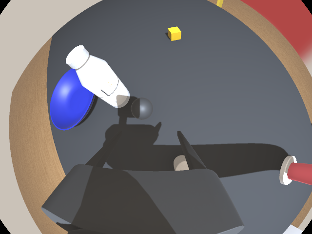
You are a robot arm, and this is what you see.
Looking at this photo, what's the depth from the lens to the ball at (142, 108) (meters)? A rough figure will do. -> About 0.20 m.
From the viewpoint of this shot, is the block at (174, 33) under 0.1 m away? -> No
